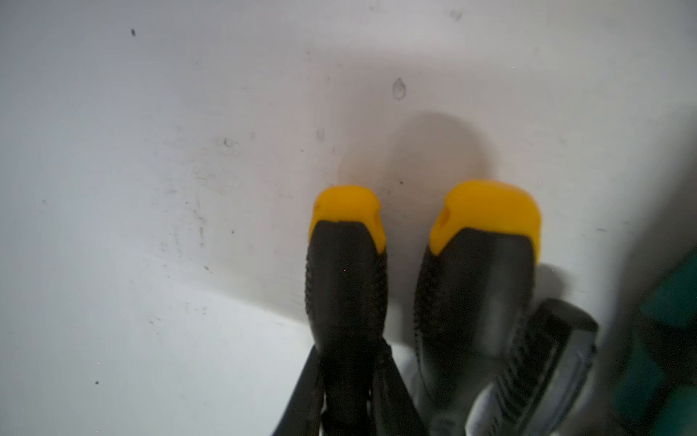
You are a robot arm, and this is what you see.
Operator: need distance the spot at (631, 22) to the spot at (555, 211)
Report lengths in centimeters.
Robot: Roughly 4.7 centimetres
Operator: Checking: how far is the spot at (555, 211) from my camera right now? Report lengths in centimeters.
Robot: Roughly 7.4 centimetres
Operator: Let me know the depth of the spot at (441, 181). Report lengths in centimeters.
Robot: Roughly 8.0 centimetres
